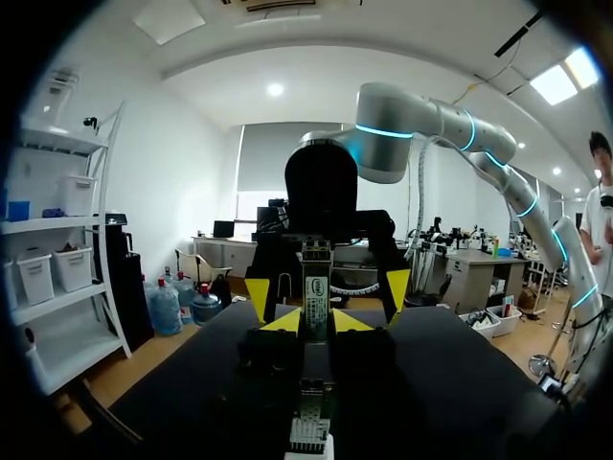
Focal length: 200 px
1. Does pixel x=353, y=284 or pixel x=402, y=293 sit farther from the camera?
pixel x=353, y=284
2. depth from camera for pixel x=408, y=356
31.9 cm
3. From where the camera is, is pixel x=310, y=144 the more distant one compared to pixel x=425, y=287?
no
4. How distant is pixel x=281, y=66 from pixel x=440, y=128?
201.4 cm
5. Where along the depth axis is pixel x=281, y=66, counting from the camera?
148.0 cm
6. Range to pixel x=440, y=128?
26.1 cm
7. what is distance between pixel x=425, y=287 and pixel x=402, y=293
241.8 cm
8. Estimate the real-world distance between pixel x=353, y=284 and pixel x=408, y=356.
257.7 cm
